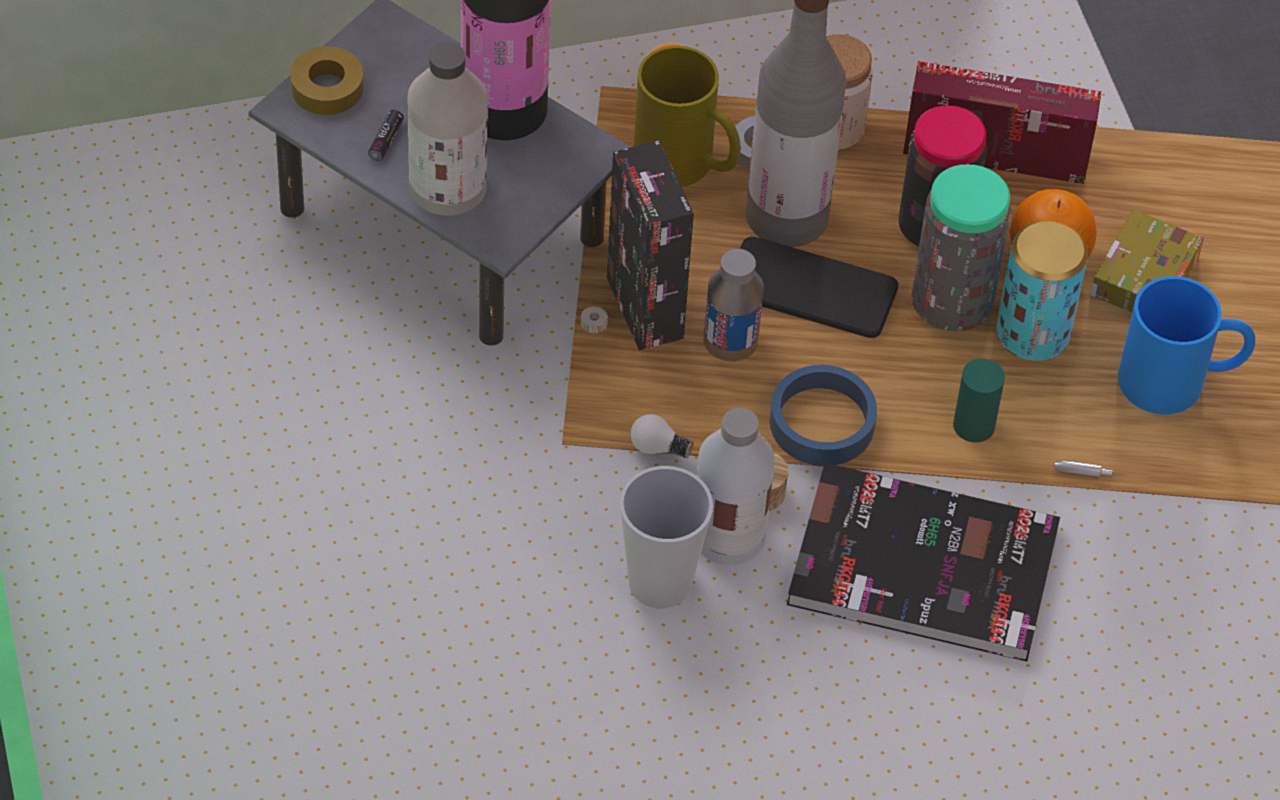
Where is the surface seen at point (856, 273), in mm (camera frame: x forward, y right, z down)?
(3228, 194, -113)

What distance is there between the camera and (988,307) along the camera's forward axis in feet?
10.468

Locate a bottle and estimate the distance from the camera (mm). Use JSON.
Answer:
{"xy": [733, 307], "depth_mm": 3113}

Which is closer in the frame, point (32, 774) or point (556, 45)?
point (32, 774)

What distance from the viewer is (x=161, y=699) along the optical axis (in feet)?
9.659

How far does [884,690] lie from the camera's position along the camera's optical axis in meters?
2.977

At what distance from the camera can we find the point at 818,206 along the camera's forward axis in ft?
10.567

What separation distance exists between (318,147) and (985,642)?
720 mm

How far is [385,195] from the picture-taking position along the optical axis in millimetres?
3105

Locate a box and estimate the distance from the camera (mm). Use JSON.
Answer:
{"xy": [1144, 258], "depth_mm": 3227}

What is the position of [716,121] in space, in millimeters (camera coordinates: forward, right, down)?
(3341, 71, -258)

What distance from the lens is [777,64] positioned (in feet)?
10.169

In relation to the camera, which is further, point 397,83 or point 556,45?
point 556,45

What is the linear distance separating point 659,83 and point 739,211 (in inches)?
5.40

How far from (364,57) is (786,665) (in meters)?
0.674

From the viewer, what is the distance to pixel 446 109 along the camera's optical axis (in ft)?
9.831

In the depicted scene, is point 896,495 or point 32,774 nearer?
point 32,774

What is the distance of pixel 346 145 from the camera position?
3.138 m

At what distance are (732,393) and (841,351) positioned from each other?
0.358 feet
